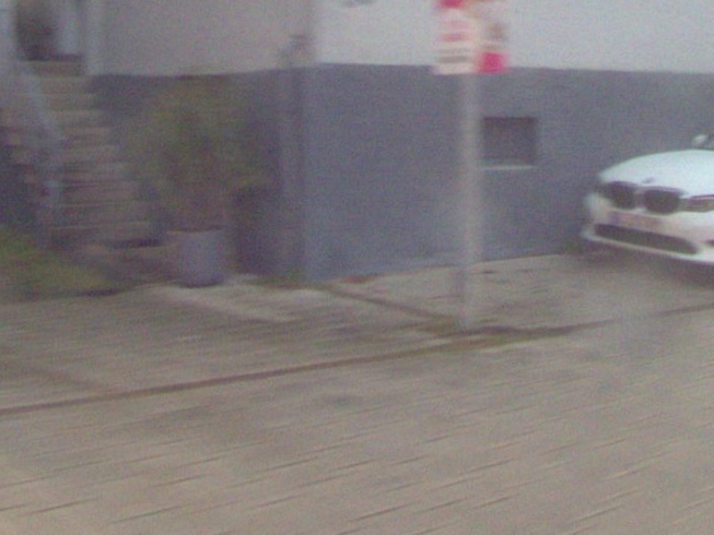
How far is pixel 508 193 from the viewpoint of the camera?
967cm

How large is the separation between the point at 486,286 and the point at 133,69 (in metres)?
5.58

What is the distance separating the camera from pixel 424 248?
9217 mm

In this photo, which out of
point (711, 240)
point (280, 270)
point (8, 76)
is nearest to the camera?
point (711, 240)

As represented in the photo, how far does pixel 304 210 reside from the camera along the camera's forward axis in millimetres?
8608

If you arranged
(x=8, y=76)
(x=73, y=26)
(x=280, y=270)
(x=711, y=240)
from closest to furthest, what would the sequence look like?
(x=711, y=240), (x=280, y=270), (x=8, y=76), (x=73, y=26)

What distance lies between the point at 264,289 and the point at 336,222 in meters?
0.82

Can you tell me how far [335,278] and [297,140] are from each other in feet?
3.62

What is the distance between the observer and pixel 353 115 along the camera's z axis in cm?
874

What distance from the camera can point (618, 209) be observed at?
8939mm

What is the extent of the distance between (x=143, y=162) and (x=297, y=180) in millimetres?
1338

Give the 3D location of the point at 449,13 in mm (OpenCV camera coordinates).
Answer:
(592, -1557, 6812)

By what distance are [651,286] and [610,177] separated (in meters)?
1.18

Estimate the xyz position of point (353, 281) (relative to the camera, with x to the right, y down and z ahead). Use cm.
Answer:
(-3, 9, 869)

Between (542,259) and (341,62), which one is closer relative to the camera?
(341,62)

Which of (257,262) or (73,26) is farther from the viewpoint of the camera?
(73,26)

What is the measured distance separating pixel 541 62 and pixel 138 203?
14.6 ft

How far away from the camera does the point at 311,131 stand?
8520 millimetres

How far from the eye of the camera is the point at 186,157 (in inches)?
340

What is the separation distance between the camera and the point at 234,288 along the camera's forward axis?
8.55 meters

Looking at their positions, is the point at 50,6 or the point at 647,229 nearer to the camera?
the point at 647,229

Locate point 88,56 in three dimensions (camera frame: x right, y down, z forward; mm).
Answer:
(-3262, -2444, 12820)

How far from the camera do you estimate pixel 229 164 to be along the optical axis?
29.1ft
